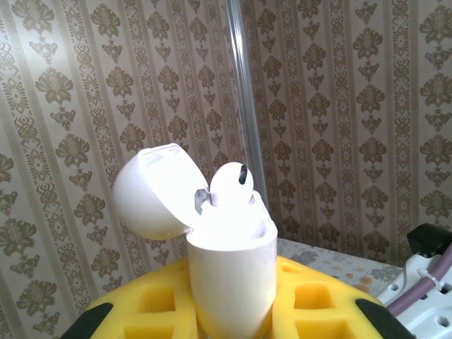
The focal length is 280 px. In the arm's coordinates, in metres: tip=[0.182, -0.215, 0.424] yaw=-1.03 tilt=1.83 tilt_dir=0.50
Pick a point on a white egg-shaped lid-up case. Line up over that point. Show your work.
White egg-shaped lid-up case: at (229, 261)
Spot straight below the gripper: (233, 270)
Gap right in the picture ~ 0.002 m
Gap up in the picture ~ -0.033 m (measured parallel to the ground, though from here the point appears above the landing spot)
Picture right, in the arm's axes = (cos(yaw), sin(yaw)) = (cos(-1.03), sin(-1.03)) = (0.515, -0.857)
Picture up, in the arm's axes = (-sin(yaw), cos(yaw)) = (0.857, 0.515)
Move = gap right * picture right + gap up * picture up = 0.002 * (0.515, -0.857) + (-0.033) * (0.857, 0.515) = (-0.027, -0.019) m
New position = tip + move = (0.182, -0.215) + (-0.027, -0.019) = (0.155, -0.234) m
Length of the move = sqrt((-0.027)**2 + (-0.019)**2) = 0.033 m
Already lined up (within 0.02 m)? 0.033 >= 0.02, so no
